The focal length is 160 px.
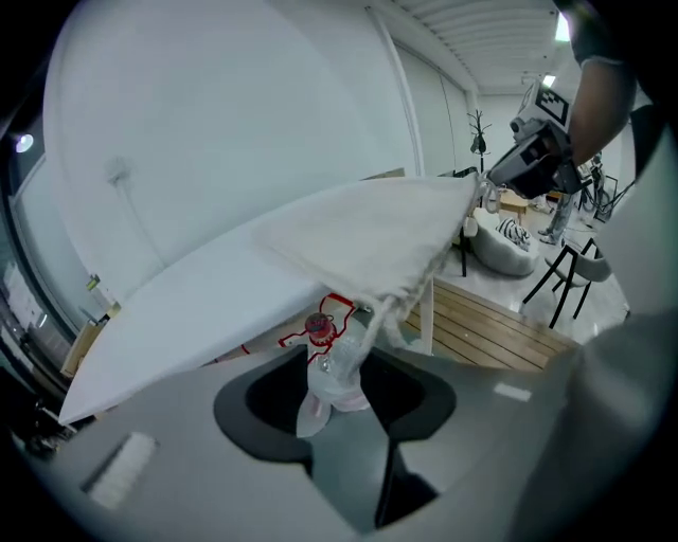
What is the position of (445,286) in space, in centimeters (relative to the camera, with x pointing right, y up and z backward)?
(91.9, -16.1, -117.5)

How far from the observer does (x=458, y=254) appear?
1.59 metres

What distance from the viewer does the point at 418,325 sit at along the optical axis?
0.92 meters

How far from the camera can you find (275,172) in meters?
0.66

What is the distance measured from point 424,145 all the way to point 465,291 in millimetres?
1748

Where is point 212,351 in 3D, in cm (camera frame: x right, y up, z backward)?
(-9.1, -6.3, -9.3)

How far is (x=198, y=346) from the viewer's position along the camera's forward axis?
92 millimetres

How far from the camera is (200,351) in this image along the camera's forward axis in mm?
89

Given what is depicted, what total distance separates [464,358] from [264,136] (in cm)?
147.6

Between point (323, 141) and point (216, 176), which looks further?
point (323, 141)

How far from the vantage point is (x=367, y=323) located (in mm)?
906

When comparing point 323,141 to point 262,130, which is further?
point 323,141

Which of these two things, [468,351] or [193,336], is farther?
[468,351]

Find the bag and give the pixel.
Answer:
(372, 238)

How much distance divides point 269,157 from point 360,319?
100.0 centimetres

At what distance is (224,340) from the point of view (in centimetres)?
9.5

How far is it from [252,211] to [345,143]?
0.67m

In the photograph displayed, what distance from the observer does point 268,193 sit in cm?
67.4
